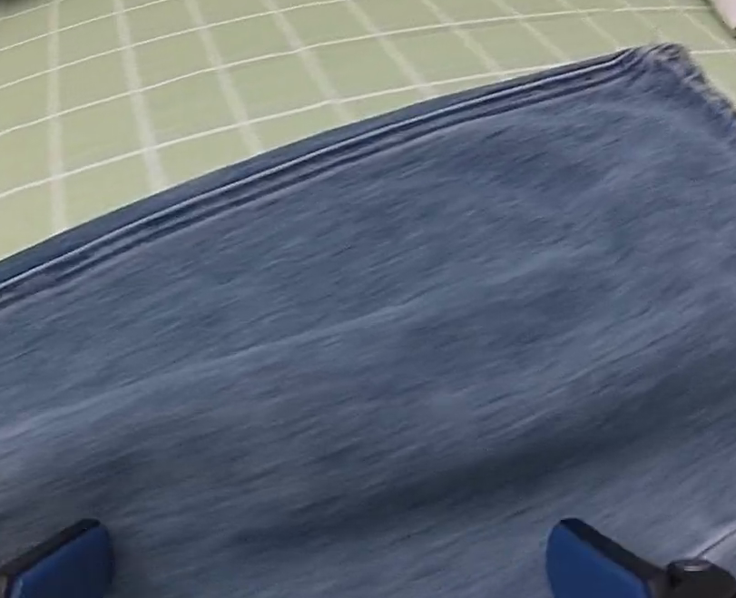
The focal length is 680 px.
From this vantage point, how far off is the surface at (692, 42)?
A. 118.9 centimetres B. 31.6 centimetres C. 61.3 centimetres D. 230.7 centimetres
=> B. 31.6 centimetres
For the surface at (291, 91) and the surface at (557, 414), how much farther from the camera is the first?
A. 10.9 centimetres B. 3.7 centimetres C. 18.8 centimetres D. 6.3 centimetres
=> A. 10.9 centimetres
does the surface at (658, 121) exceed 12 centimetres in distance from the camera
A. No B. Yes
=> B. Yes
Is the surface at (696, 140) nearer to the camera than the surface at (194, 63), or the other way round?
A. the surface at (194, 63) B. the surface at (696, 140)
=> B. the surface at (696, 140)
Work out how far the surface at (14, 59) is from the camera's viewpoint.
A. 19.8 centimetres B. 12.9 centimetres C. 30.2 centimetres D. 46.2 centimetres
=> C. 30.2 centimetres
